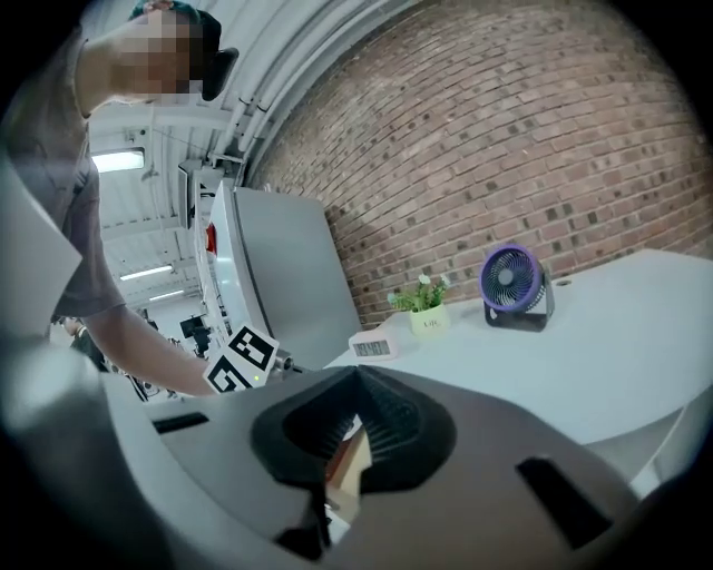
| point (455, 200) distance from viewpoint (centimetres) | 57.3 |
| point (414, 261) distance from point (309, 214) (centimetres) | 58.2 |
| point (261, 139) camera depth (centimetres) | 127.2 |
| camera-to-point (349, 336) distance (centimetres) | 84.0 |
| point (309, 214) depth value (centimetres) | 83.1 |
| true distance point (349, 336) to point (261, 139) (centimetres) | 201.8 |
